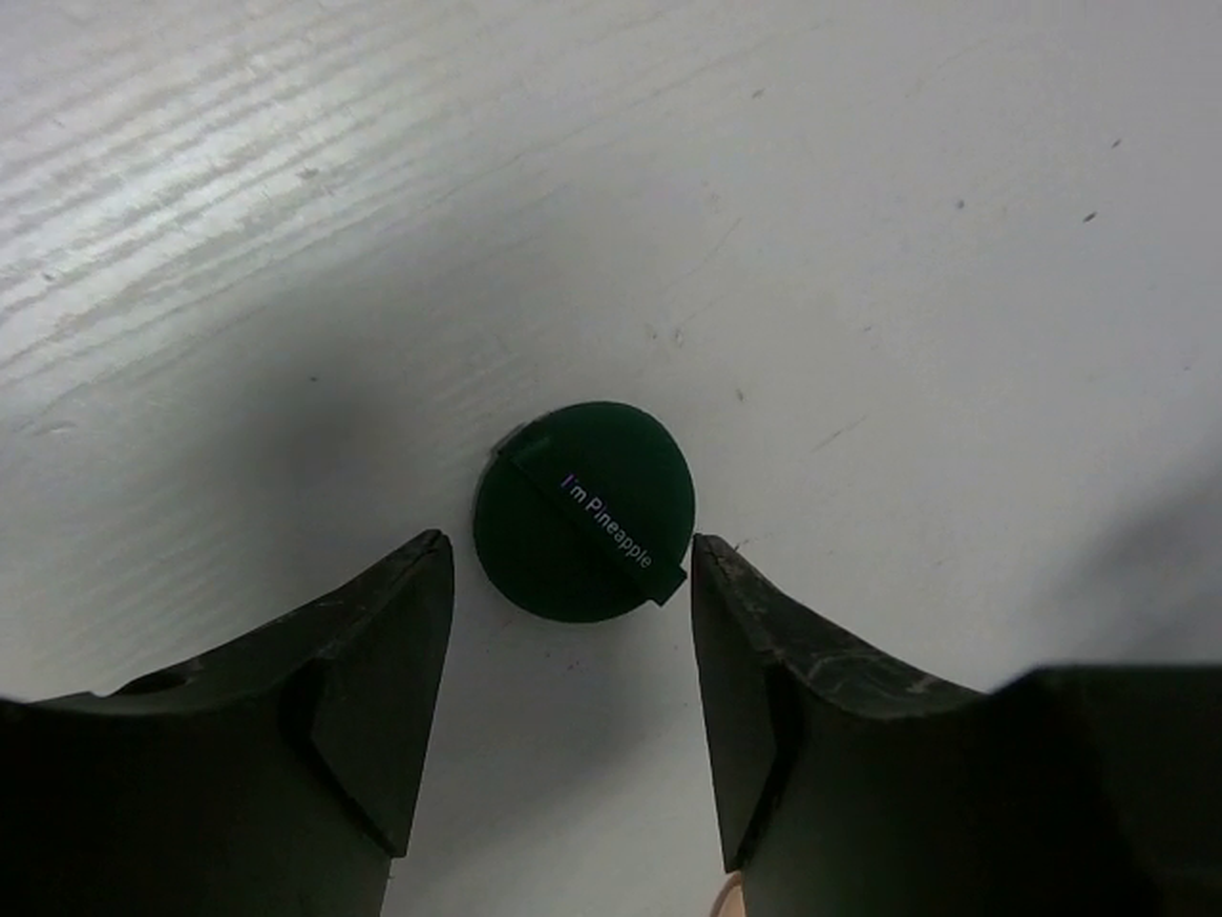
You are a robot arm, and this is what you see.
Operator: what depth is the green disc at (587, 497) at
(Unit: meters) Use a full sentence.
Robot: The green disc at (587, 497) lies at roughly 0.16 meters from the camera.
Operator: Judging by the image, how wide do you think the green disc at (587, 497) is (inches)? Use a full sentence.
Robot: A grasp on the green disc at (587, 497) requires a jaw opening of about 2 inches.
